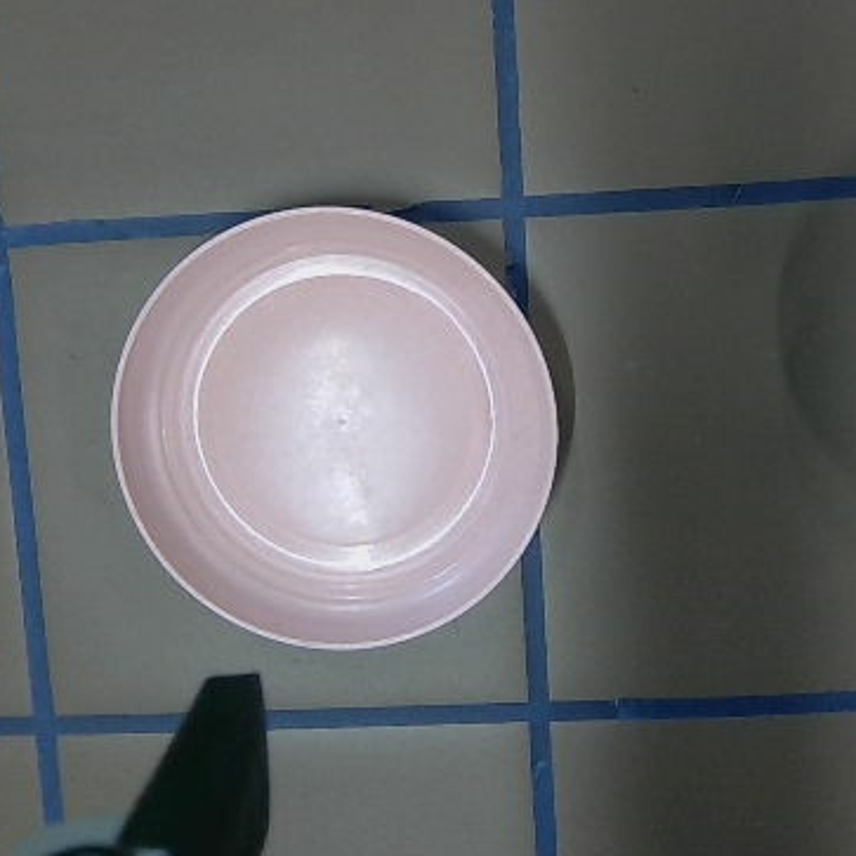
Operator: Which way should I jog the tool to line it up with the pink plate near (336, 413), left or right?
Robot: Left
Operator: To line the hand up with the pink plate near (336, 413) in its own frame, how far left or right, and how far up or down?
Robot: 9.5 cm to the left / 3.5 cm down
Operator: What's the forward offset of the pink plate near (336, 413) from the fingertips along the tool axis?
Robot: 34.9 cm
